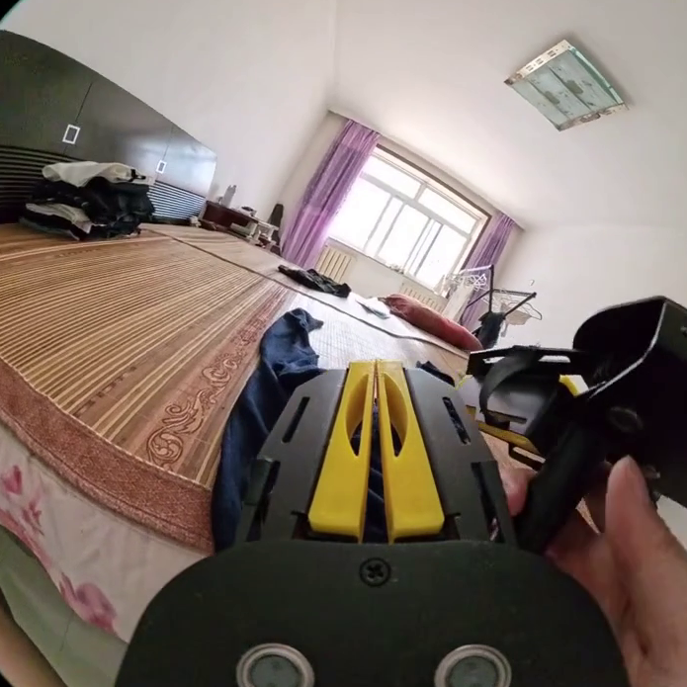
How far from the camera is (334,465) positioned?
7.7 cm

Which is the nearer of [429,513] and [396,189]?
[429,513]

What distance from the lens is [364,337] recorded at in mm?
1294

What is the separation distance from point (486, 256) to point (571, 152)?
10.469 feet

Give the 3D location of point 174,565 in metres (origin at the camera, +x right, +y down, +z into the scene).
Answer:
(-0.179, 0.218, 0.197)

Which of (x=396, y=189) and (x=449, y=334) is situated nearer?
(x=449, y=334)

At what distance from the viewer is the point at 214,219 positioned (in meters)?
2.98

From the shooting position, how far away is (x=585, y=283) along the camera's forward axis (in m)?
3.23

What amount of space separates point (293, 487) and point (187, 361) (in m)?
0.56

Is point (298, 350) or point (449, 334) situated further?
point (449, 334)

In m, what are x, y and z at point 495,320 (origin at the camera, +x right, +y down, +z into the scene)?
(2.270, -0.369, 3.791)

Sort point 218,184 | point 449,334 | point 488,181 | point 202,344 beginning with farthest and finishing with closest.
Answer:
point 488,181 > point 218,184 > point 449,334 > point 202,344

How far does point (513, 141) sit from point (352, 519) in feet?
16.02

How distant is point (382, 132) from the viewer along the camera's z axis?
15.998ft

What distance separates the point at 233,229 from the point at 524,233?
19.191ft

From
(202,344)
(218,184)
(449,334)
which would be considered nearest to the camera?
(202,344)

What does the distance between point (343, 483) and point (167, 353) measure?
58.2cm

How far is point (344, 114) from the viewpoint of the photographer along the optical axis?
4.77m

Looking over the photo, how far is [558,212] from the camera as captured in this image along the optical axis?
3808 mm

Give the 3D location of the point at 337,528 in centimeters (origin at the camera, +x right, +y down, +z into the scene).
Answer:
(-0.2, 4.6, 6.0)

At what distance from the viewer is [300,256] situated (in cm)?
551.9

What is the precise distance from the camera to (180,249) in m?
1.29

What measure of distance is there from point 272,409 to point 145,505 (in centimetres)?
27.6
